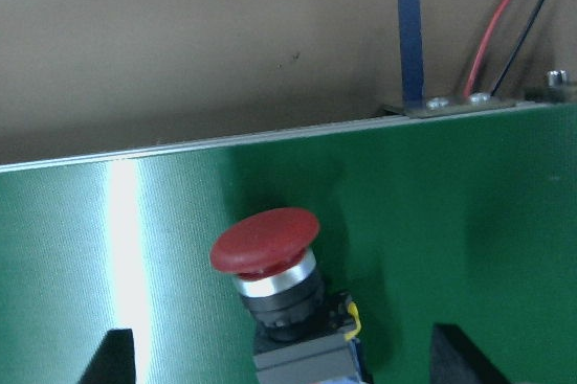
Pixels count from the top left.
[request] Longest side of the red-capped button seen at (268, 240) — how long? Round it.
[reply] 4 cm
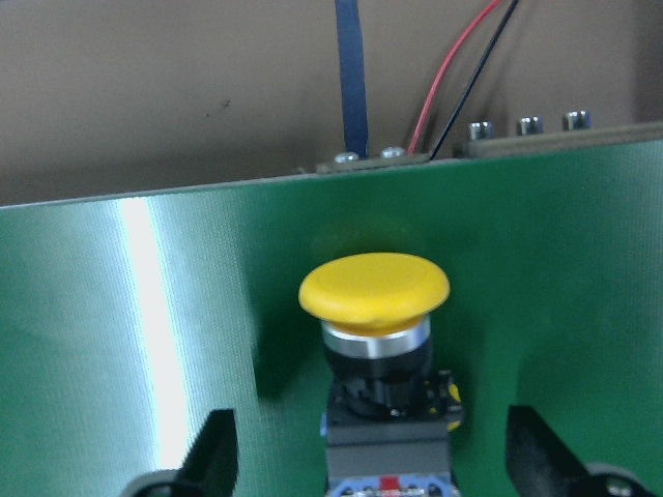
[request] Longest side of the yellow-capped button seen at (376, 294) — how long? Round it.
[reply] 4 cm
